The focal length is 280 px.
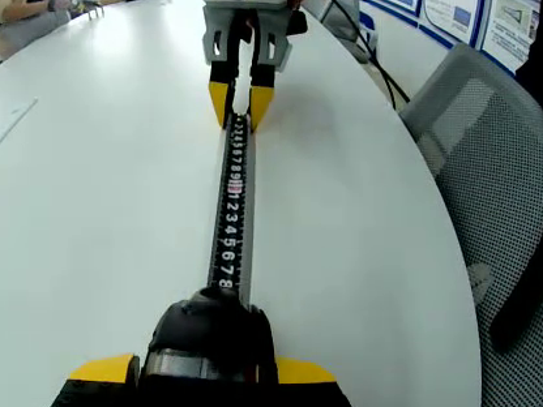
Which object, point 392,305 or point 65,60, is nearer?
point 392,305

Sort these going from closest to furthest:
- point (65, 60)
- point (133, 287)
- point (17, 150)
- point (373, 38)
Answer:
point (133, 287)
point (17, 150)
point (65, 60)
point (373, 38)

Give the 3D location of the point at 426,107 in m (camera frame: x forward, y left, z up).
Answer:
(0.296, -0.203, 0.122)

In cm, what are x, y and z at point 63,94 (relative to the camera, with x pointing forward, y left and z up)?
(36.5, 36.0, 21.4)

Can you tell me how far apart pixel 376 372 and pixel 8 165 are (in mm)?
473

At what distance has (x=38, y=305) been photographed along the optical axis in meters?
0.146

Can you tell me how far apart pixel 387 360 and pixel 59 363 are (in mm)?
233

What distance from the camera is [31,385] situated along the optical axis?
0.346 ft

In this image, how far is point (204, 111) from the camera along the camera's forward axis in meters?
0.318

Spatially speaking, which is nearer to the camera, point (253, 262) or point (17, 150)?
point (253, 262)

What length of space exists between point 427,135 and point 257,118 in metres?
0.219

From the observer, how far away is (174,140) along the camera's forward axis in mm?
278

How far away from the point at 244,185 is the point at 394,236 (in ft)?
0.457

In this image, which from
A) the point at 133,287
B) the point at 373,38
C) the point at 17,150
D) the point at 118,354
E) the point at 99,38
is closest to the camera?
the point at 118,354

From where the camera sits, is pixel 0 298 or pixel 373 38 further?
pixel 373 38

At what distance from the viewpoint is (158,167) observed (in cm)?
25.0

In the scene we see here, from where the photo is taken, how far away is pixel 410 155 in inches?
12.04

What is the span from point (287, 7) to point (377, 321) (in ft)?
0.929

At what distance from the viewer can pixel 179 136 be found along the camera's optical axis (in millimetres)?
283

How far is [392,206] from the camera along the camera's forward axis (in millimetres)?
248

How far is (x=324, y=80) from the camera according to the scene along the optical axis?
41.1 cm

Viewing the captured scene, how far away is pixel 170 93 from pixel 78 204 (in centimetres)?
21.3

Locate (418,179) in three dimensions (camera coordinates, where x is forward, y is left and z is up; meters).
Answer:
(0.280, -0.169, 0.030)
